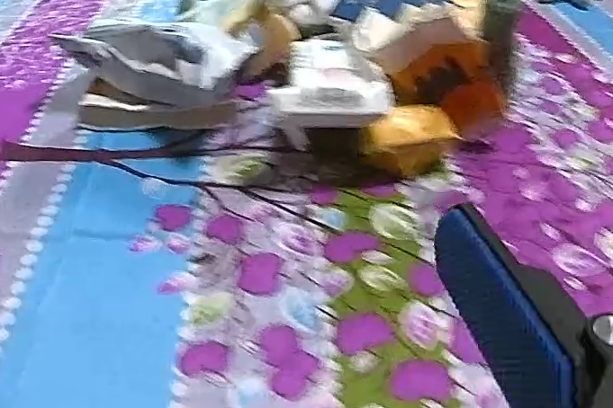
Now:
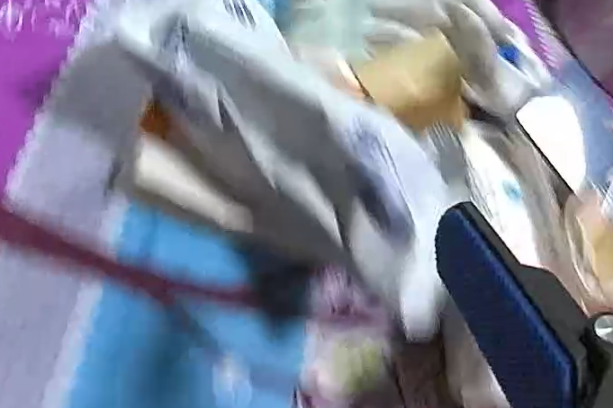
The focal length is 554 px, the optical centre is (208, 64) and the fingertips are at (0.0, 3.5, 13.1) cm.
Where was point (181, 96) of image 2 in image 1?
[94, 61]
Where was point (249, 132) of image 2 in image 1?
[126, 59]
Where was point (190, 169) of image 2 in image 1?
[113, 99]
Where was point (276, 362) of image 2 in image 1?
[182, 176]
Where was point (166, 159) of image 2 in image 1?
[100, 100]
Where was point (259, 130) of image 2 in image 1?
[132, 56]
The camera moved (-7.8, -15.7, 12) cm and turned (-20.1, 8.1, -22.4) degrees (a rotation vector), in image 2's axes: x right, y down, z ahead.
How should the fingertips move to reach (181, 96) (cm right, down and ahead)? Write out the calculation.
In image 1: (94, 61)
Lens distortion: small
Without the rotation = (94, 61) rotated by (20.1, -8.1, 22.4) degrees = (49, -209)
Parallax in y = -209 - 96 = -305 px
Pixels from centre = -209 - 64 = -273 px
Depth = (focal length * move down - pixels from centre * move ahead) / parallax = (554 * (-15.7) - (-273) * 12) / (-305) = (-8697.8 - (-3276)) / (-305) = -5421.8 / (-305) = 17.8 cm
Right of the camera = (x - centre x) * depth / focal length = (181 - 208) * 17.8 / 554 = -0.9 cm
Down from the camera = (y - centre y) * depth / focal length = (96 - 64) * 17.8 / 554 = 1.0 cm
From the fingertips = (right, down, depth) - fingertips = (-0.9, 1.0, 17.8) - (0.0, 3.5, 13.1) = (-0.9, -2.5, 4.7) cm
Between the fingers? no
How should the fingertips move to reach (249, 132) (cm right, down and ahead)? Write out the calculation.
In image 1: (126, 59)
Lens distortion: small
Without the rotation = (126, 59) rotated by (20.1, -8.1, 22.4) degrees = (85, -195)
Parallax in y = -195 - 132 = -327 px
Pixels from centre = -195 - 64 = -259 px
Depth = (focal length * move down - pixels from centre * move ahead) / parallax = (554 * (-15.7) - (-259) * 12) / (-327) = (-8697.8 - (-3108)) / (-327) = -5589.8 / (-327) = 17.1 cm
Right of the camera = (x - centre x) * depth / focal length = (249 - 208) * 17.1 / 554 = 1.3 cm
Down from the camera = (y - centre y) * depth / focal length = (132 - 64) * 17.1 / 554 = 2.1 cm
From the fingertips = (right, down, depth) - fingertips = (1.3, 2.1, 17.1) - (0.0, 3.5, 13.1) = (1.3, -1.4, 4.0) cm
Between the fingers? no
